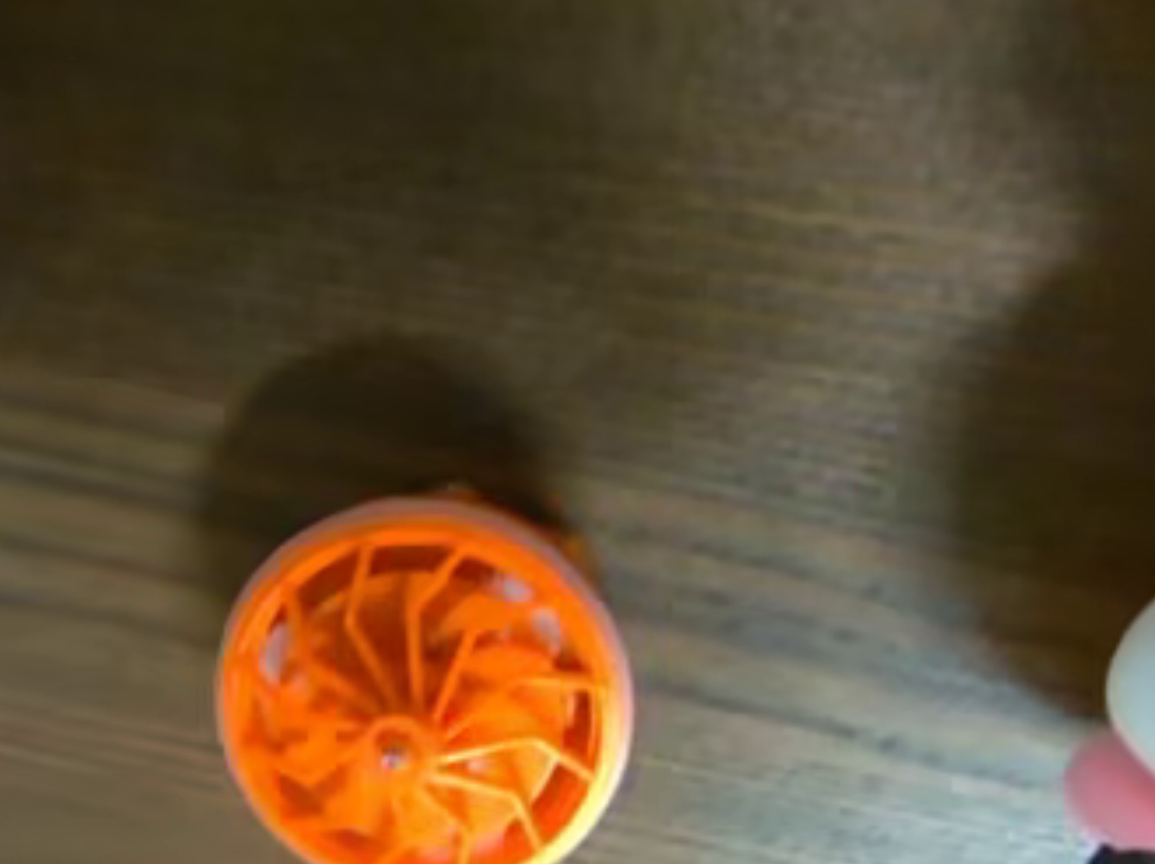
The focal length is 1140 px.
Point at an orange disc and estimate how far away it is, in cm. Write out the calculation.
Position in the image: (421, 676)
Endpoints: (218, 699), (631, 699)
Size in pixels = 631 - 218 = 413 px
Physical size ~ 5.2 cm
Depth = focal length * physical size / size in pixels = 1140 * 5.2 / 413 = 14.4 cm
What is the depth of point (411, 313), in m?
0.15
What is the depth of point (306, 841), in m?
0.14
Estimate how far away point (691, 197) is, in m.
0.15
